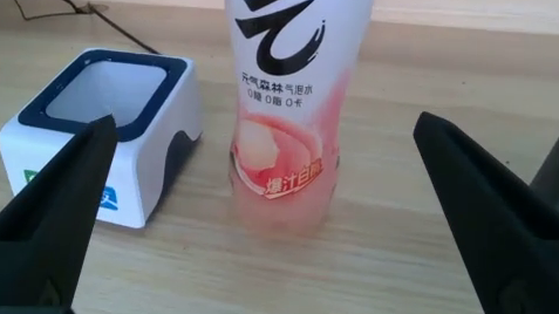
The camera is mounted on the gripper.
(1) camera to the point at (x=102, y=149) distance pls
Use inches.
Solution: 4.1 inches
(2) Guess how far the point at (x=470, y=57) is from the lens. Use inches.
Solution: 18.1 inches
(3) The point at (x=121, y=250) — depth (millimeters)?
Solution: 230 millimeters
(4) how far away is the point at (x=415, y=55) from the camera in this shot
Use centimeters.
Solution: 45.3 centimeters
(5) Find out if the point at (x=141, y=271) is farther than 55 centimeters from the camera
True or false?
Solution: false
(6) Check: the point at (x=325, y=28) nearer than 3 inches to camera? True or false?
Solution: false
